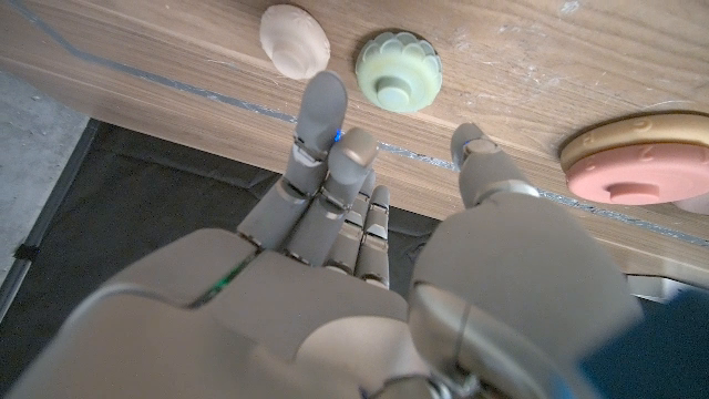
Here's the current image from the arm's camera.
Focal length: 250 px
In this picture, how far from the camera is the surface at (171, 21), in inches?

Approx. 8.0 in

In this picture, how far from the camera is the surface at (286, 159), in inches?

Approx. 17.2 in

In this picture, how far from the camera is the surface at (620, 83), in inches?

Approx. 6.1 in

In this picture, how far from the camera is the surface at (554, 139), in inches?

Approx. 8.6 in

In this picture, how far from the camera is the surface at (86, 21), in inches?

Approx. 9.0 in

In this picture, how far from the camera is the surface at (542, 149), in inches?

Approx. 9.3 in

